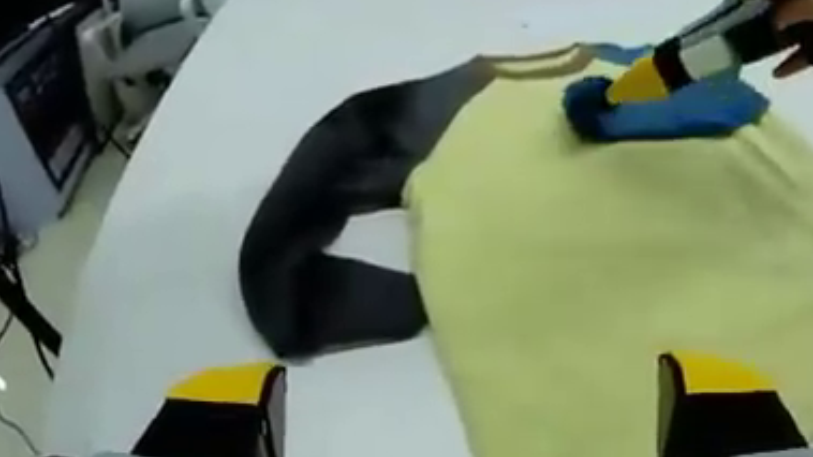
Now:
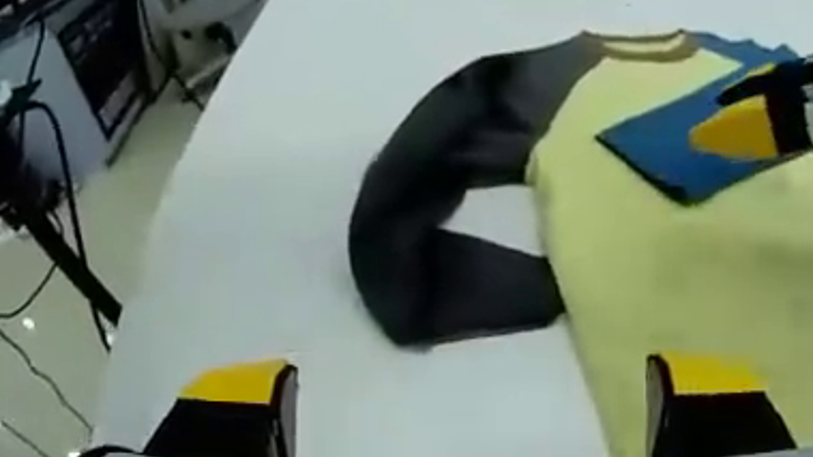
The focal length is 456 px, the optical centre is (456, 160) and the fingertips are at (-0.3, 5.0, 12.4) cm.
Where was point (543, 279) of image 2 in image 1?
[411, 294]
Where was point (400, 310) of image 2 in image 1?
[284, 329]
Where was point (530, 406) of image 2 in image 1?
[405, 413]
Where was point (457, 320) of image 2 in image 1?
[335, 336]
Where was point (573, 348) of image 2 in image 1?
[438, 357]
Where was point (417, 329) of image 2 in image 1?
[299, 346]
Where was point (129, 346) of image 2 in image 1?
[67, 374]
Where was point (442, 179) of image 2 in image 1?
[324, 208]
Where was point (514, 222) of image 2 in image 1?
[389, 243]
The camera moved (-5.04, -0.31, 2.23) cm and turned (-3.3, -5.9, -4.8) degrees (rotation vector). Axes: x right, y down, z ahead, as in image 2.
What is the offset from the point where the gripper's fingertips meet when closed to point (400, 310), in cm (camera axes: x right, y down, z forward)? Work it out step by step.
In image 1: (284, 329)
Lens distortion: too large to triangulate
Depth by eye: about 21.4 cm
Right of the camera: about -2.8 cm
Down from the camera: about 7.3 cm
Offset = (right, down, depth) - fingertips = (-2.8, 7.3, 21.4) - (-0.3, 5.0, 12.4) = (-2.5, 2.3, 9.0) cm
Between the fingers? no
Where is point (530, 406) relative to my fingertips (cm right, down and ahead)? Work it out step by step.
In image 1: (405, 413)
Lens distortion: too large to triangulate
Depth by eye: about 18.2 cm
Right of the camera: about 3.4 cm
Down from the camera: about 11.1 cm
Offset = (right, down, depth) - fingertips = (3.4, 11.1, 18.2) - (-0.3, 5.0, 12.4) = (3.7, 6.1, 5.8) cm
Between the fingers? no
